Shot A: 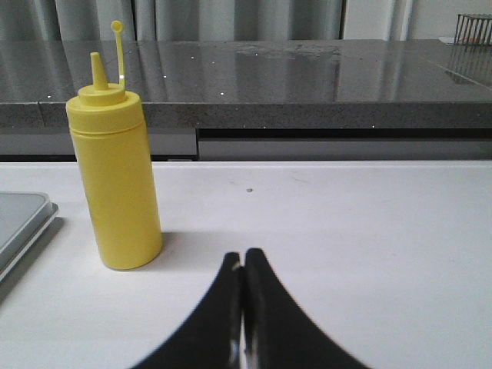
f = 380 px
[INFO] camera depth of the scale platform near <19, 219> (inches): 15.4
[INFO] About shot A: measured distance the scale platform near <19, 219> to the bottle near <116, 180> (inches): 5.6
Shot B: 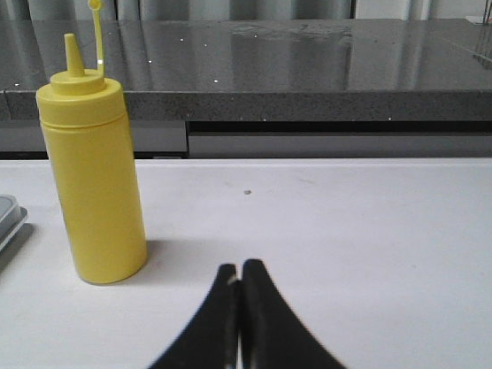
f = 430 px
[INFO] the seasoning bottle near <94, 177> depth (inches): 12.6
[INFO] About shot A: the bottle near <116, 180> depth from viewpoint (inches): 12.8
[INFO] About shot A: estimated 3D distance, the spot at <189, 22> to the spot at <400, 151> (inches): 30.5
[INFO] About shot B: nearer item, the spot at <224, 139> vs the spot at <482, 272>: spot at <482, 272>
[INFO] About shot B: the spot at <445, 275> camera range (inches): 15.0
